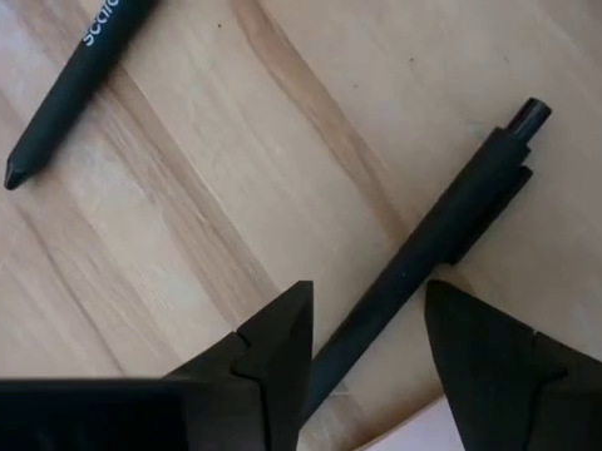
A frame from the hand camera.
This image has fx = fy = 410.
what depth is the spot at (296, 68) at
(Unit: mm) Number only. 104
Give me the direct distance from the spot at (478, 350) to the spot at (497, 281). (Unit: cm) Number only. 2.7
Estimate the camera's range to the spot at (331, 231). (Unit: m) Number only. 0.106
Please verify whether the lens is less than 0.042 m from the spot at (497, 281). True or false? false
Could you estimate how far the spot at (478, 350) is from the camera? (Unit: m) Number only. 0.072
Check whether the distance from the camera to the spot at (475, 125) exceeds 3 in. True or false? true
